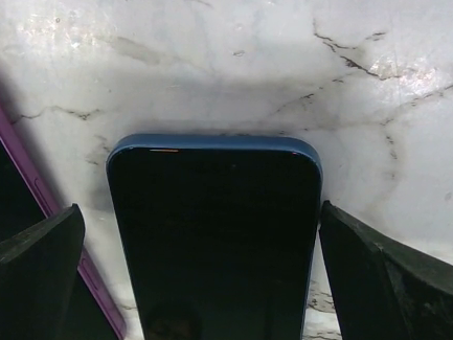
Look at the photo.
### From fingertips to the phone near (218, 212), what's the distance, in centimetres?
0.9

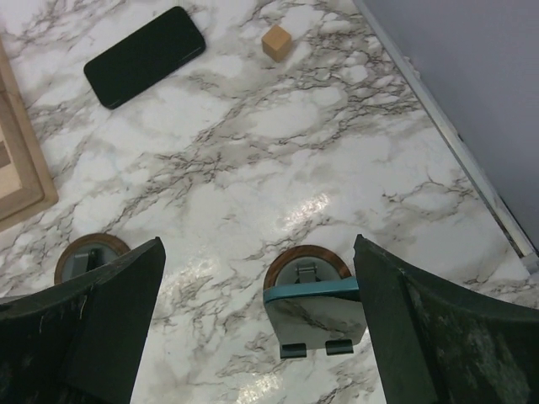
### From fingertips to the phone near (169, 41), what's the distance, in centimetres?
35.1

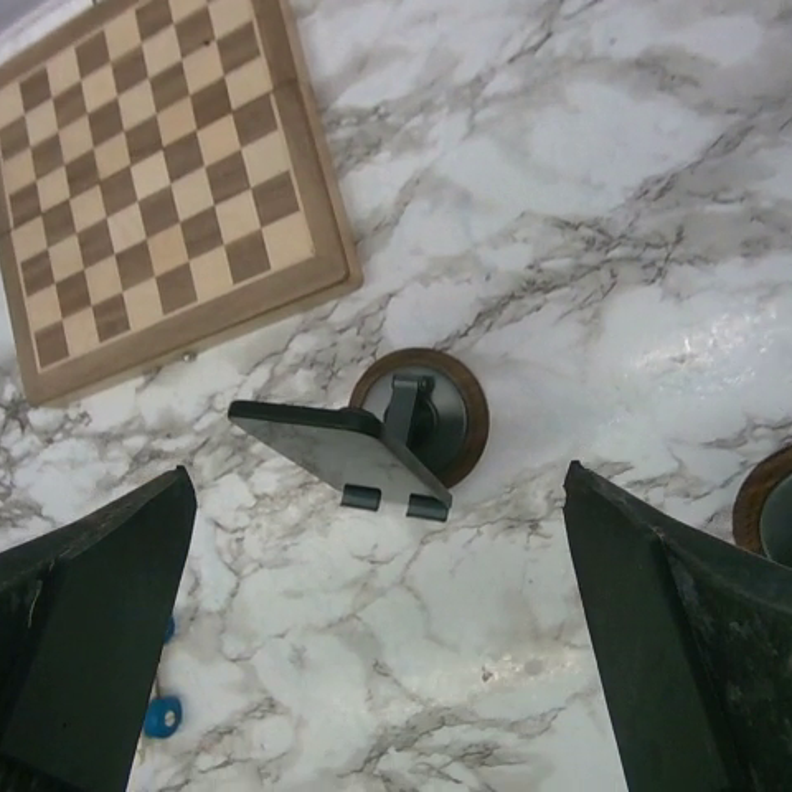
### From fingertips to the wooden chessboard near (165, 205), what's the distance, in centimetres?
39.0

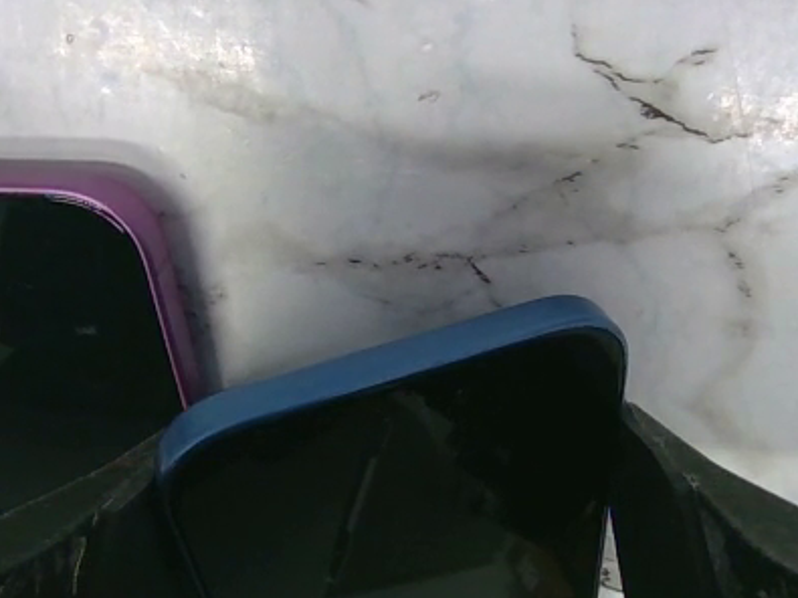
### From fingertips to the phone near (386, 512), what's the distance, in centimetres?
2.5

